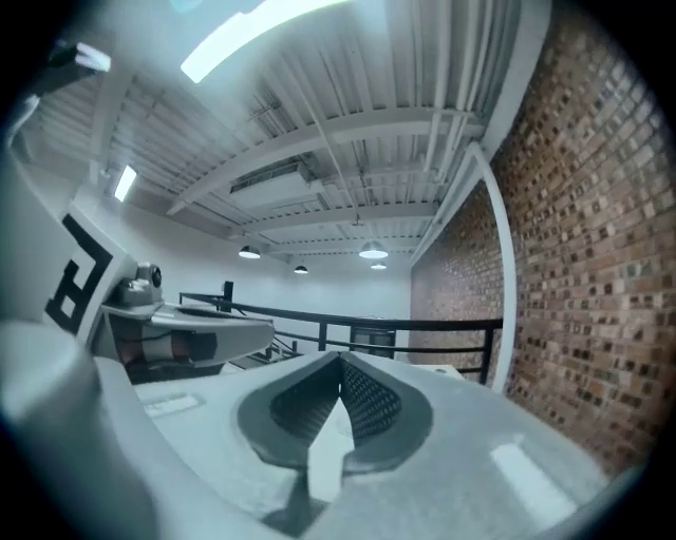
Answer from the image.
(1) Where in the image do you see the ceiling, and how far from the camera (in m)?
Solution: [349, 137], 1.32 m
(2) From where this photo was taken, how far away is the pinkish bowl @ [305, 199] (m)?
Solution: I don't see a pinkish bowl.
